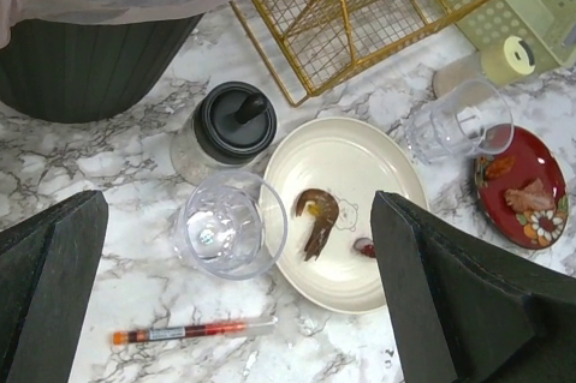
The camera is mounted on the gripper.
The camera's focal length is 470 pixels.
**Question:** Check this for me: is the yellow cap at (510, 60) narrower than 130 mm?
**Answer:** Yes.

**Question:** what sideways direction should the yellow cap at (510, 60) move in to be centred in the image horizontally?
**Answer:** Left.

